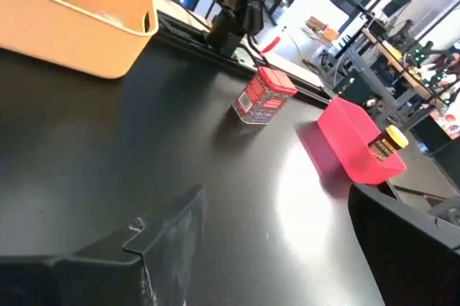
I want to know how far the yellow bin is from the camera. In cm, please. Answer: Around 26.9 cm.
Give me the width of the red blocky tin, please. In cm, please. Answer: Around 6.5 cm.
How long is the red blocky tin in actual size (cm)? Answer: Around 10.1 cm.
